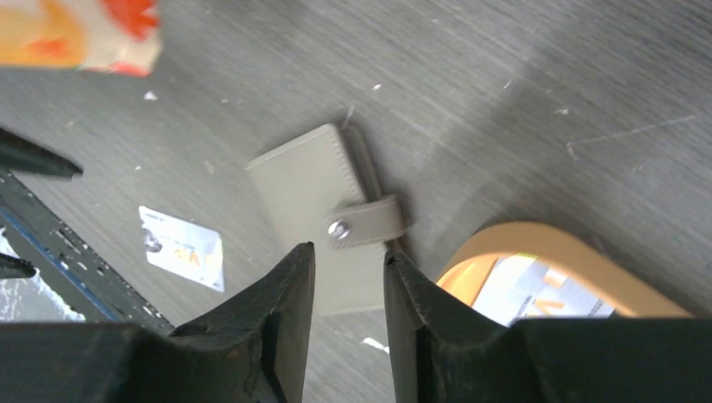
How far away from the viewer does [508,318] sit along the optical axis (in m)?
0.21

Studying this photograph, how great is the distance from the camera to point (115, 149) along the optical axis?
0.32 meters

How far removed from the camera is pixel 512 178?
7.61 inches

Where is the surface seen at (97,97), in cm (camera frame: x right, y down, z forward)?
(-19.6, -7.9, 30.8)

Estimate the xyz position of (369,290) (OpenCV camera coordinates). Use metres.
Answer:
(0.008, 0.052, 0.236)

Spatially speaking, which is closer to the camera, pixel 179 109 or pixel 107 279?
pixel 179 109

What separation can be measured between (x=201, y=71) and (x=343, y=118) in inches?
4.01

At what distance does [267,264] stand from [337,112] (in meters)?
0.12

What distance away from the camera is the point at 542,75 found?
0.17 m

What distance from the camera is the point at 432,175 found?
0.21 metres

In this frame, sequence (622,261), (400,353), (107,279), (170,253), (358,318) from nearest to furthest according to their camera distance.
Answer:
(400,353)
(622,261)
(358,318)
(170,253)
(107,279)

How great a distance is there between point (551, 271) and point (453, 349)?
166 millimetres

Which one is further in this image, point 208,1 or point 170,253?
point 170,253

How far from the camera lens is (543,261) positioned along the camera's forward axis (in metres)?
0.16

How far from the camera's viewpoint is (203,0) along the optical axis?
236mm

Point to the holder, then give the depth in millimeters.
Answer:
(311, 196), 226 millimeters

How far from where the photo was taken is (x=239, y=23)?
23.1 cm

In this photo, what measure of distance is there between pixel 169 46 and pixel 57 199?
9.07 inches
